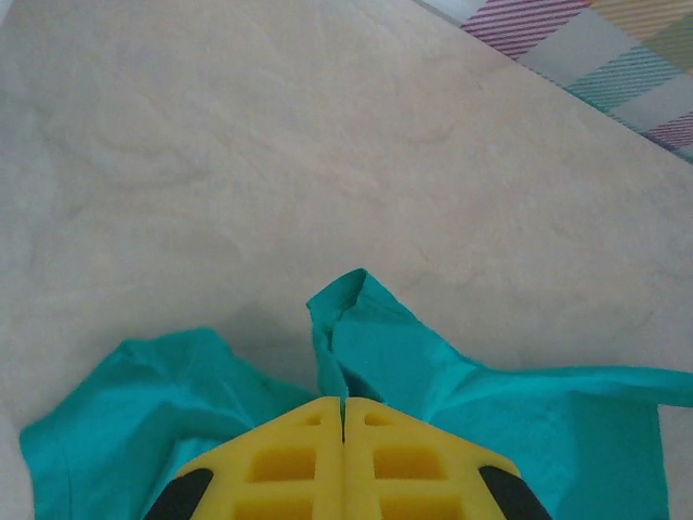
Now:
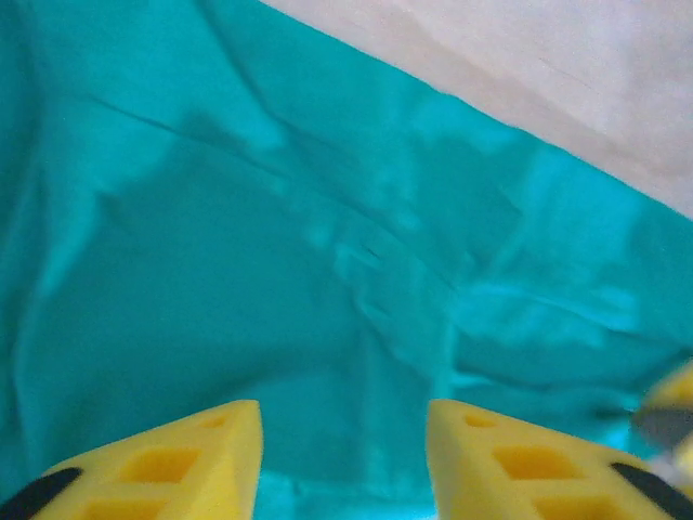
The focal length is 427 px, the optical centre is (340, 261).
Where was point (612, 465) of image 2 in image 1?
on the gripper
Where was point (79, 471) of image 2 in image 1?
on the gripper
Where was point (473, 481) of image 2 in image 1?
on the gripper
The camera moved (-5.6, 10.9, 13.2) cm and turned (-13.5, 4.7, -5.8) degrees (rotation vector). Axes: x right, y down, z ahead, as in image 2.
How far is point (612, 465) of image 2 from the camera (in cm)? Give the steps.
Match in image 1: it moves with the camera, so can't triangulate
Depth by eye ~ 6.3 cm
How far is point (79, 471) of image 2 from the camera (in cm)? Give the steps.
Match in image 1: it moves with the camera, so can't triangulate
Depth by eye ~ 6.3 cm
